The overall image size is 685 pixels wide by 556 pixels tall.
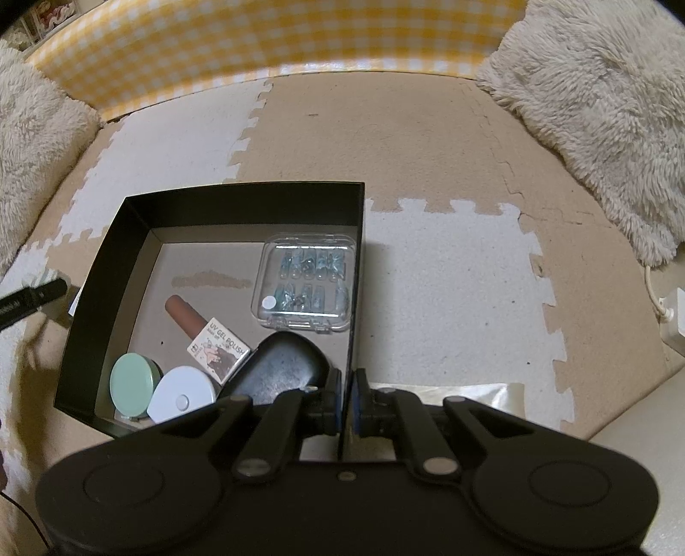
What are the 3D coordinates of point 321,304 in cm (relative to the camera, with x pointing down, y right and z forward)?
(0.6, -2.1, 22.8)

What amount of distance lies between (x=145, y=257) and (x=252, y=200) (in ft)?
0.400

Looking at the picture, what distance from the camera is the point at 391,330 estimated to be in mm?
221

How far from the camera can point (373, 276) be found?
240 millimetres

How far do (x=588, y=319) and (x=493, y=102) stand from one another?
32.1 centimetres

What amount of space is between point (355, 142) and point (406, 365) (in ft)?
0.773

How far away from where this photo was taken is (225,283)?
24.0 centimetres

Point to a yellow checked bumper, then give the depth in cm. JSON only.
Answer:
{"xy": [278, 38], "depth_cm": 33.6}

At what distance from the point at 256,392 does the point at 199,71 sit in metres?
0.504

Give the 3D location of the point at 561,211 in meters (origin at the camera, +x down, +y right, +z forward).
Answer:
(-0.086, 0.214, 0.263)

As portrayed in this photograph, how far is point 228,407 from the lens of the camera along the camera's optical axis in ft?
0.261

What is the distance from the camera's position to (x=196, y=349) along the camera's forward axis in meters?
0.195

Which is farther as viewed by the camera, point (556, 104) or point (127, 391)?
point (556, 104)

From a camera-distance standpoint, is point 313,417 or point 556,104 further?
point 556,104

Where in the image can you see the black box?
(357, 273)

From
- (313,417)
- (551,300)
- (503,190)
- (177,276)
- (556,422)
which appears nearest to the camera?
(313,417)

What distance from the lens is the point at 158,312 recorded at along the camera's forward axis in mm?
233

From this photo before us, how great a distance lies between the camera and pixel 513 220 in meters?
0.259

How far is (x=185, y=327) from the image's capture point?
0.214 m
